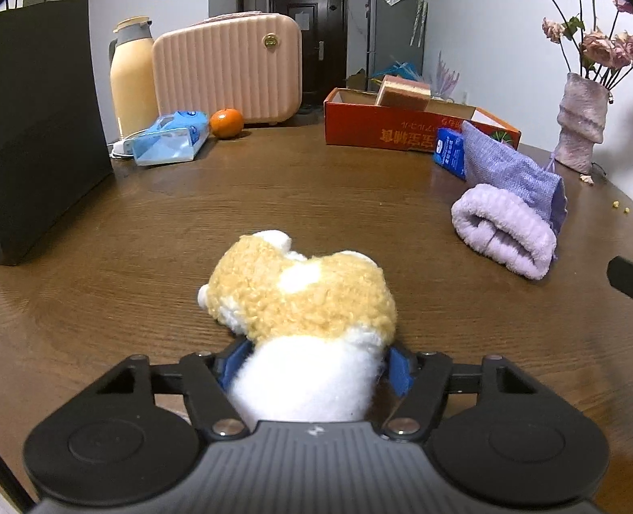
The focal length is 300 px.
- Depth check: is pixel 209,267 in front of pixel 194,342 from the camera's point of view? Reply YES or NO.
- NO
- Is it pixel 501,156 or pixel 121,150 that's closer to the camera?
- Pixel 501,156
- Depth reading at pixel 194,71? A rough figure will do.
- 0.48 m
